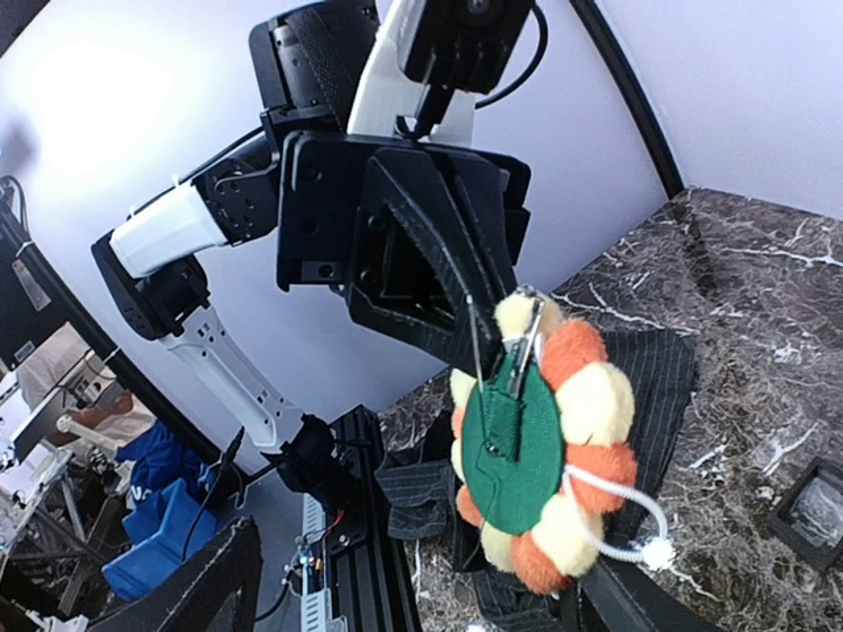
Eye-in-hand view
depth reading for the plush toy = 0.087 meters.
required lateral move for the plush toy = Right.
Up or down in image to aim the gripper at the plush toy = Up.
